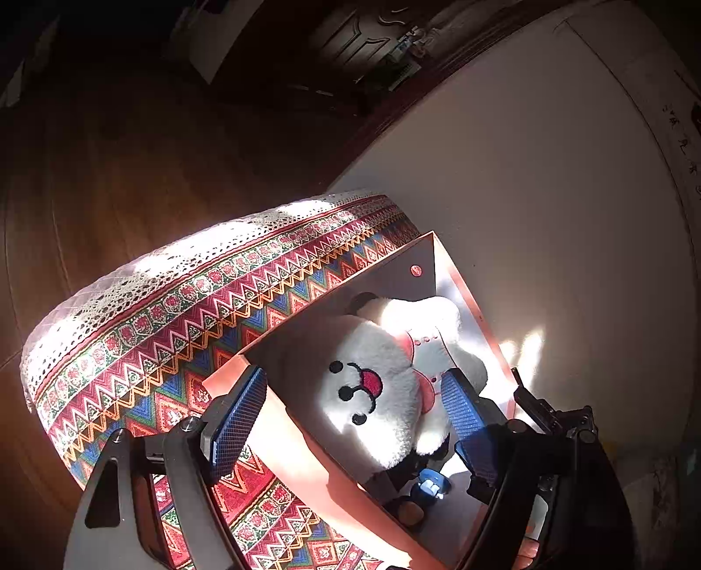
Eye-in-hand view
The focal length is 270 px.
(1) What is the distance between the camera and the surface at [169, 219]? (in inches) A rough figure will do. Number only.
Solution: 27
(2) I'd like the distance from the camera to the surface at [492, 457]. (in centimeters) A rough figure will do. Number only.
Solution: 6
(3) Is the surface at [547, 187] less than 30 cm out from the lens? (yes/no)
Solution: No
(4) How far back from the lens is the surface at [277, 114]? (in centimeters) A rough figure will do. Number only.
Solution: 136
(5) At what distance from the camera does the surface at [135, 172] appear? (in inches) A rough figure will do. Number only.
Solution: 25
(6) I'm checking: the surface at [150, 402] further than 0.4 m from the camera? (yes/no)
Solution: No
